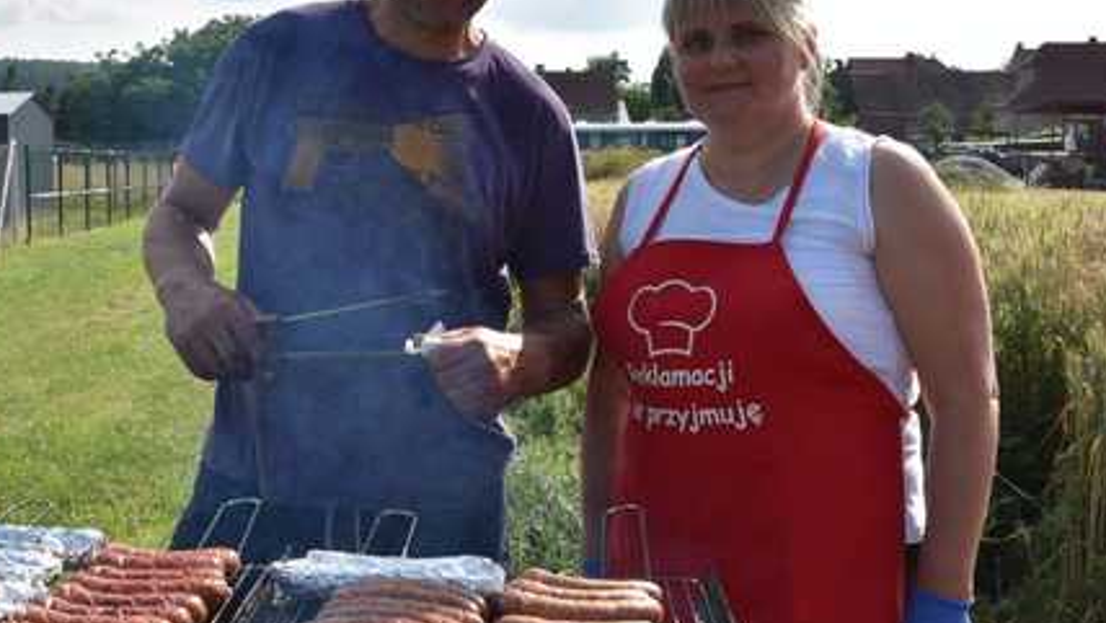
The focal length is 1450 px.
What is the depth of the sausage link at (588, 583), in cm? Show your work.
Edges: (517, 575), (663, 592)
True span ≈ 26.3 cm
Span in the image = √((663 - 517)² + (592 - 575)²) = 147 px
Depth = focal length · true span / span in the image = 1450 · 26.3 / 147 = 259.4 cm
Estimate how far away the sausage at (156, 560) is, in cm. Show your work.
Edges: (97, 551), (241, 563)
True span ≈ 28.2 cm
Span in the image = √((241 - 97)² + (563 - 551)²) = 144 px
Depth = focal length · true span / span in the image = 1450 · 28.2 / 144 = 284.0 cm
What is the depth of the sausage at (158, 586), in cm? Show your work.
Edges: (74, 574), (231, 594)
True span ≈ 29.1 cm
Span in the image = √((231 - 74)² + (594 - 574)²) = 158 px
Depth = focal length · true span / span in the image = 1450 · 29.1 / 158 = 267.1 cm
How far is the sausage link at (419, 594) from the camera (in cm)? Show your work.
Edges: (340, 588), (485, 603)
True span ≈ 26.3 cm
Span in the image = √((485 - 340)² + (603 - 588)²) = 146 px
Depth = focal length · true span / span in the image = 1450 · 26.3 / 146 = 261.2 cm
